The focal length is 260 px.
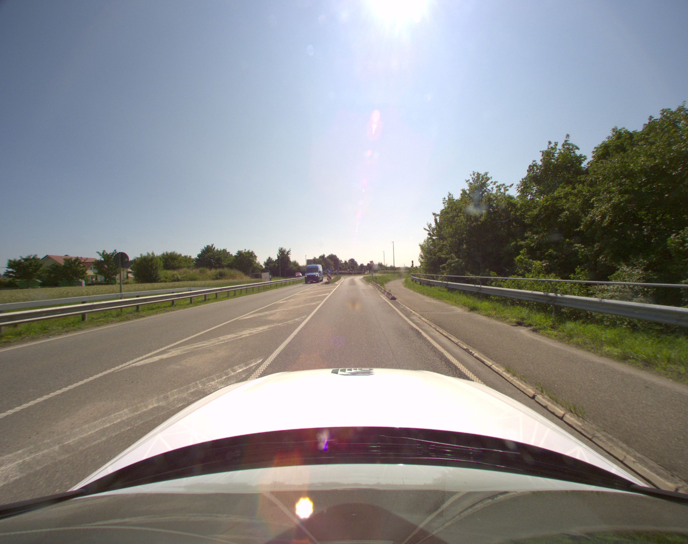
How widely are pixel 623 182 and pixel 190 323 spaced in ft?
43.5

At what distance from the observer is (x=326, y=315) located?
28.9 feet

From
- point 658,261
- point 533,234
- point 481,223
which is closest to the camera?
point 658,261

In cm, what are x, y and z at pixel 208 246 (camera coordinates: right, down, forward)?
(-3905, -658, 7155)

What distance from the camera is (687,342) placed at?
163 inches

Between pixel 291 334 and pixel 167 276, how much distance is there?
66.5 meters

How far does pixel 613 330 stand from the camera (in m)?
5.07

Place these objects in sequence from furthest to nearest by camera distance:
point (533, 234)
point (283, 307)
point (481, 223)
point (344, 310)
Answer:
point (481, 223) > point (533, 234) > point (283, 307) > point (344, 310)

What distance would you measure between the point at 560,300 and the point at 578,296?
65cm

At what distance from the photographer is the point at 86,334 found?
22.3 ft

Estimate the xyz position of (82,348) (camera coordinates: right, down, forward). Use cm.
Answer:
(-565, 162, 545)

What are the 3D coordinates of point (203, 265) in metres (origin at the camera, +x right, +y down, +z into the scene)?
(-38.21, -1.24, 67.94)

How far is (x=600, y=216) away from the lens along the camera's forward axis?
23.3 feet

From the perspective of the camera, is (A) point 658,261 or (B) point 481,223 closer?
(A) point 658,261

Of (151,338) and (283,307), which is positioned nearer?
(151,338)

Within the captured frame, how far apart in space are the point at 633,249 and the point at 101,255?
88946 millimetres

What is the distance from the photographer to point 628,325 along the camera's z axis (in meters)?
5.55

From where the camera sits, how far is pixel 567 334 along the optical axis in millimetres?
5290

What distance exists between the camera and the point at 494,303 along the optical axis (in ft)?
30.5

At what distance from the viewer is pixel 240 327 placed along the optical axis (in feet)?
23.4

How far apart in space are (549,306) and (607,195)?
10.6 feet

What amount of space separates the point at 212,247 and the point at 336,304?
236 feet
